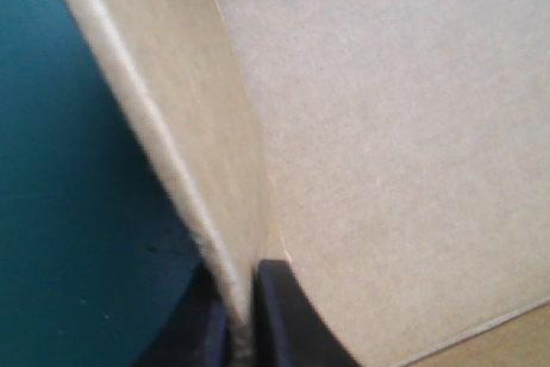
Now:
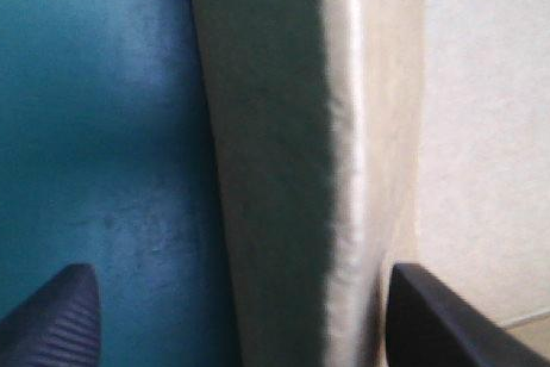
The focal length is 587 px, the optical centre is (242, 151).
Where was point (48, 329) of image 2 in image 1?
on the gripper
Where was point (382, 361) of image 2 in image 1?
moved
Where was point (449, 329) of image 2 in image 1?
on the gripper
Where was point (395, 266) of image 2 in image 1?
on the gripper
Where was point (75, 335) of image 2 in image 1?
on the gripper
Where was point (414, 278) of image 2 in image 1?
on the gripper
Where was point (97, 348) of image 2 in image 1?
on the gripper
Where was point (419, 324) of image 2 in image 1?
on the gripper
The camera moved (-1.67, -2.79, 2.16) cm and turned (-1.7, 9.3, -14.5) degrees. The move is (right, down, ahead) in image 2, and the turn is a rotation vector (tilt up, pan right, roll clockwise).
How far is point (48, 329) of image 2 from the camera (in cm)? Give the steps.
In image 1: it moves with the camera, so can't triangulate
Depth by eye ≈ 9.1 cm
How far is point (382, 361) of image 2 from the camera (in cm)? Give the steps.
In image 1: it moved, so can't triangulate
Depth by eye ≈ 12.6 cm
